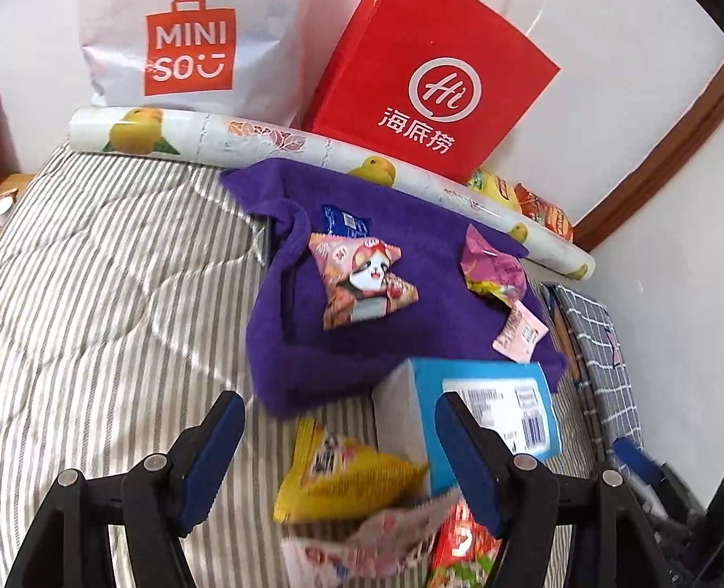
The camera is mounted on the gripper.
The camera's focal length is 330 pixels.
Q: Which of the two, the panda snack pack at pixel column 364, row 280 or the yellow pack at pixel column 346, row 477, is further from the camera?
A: The panda snack pack
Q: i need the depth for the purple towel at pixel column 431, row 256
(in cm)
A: 36.9 centimetres
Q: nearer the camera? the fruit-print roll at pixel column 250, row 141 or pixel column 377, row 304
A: Pixel column 377, row 304
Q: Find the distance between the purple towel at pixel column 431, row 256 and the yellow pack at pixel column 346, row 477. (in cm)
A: 27.0 centimetres
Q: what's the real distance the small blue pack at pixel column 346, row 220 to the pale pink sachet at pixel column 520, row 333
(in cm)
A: 23.0 centimetres
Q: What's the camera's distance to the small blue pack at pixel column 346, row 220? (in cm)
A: 31.2 centimetres
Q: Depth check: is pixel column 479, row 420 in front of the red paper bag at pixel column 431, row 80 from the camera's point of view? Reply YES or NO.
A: YES
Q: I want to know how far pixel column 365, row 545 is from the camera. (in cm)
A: 15.2 centimetres
